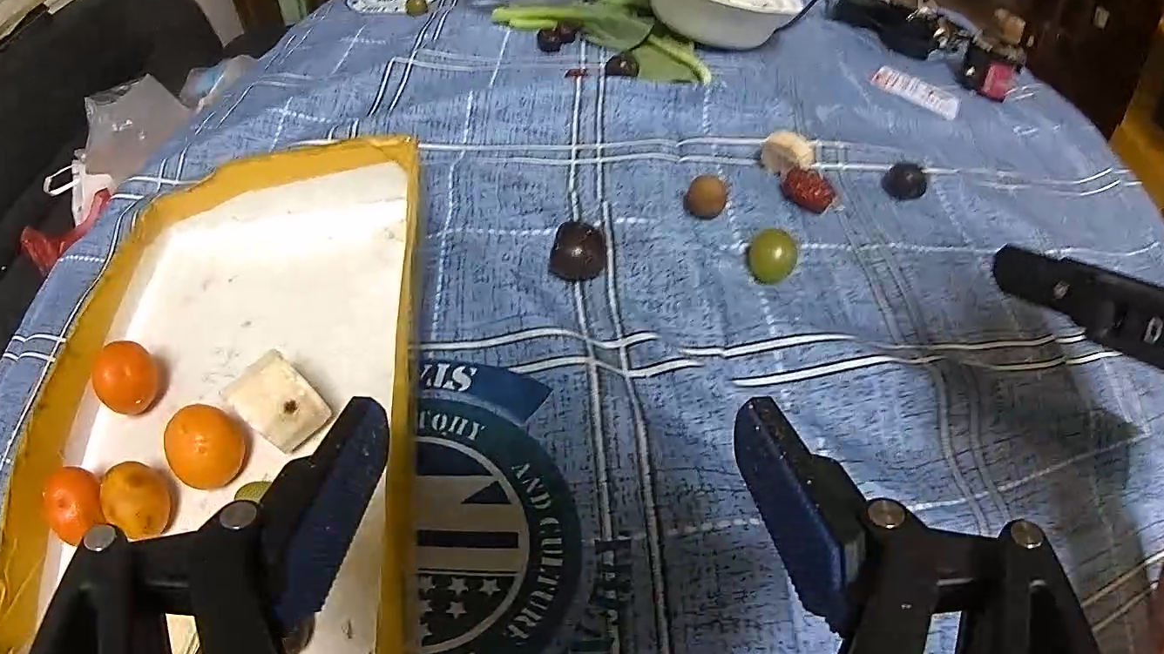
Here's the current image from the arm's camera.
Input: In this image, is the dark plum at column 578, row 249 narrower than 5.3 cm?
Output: yes
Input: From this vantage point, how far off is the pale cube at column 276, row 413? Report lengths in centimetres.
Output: 16.7
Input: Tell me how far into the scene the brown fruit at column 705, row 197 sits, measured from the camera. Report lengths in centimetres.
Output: 26.2
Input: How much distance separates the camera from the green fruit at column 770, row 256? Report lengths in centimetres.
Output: 23.4
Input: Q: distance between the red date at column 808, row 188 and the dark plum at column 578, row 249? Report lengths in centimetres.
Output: 13.5
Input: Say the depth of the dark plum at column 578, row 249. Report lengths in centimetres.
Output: 23.5
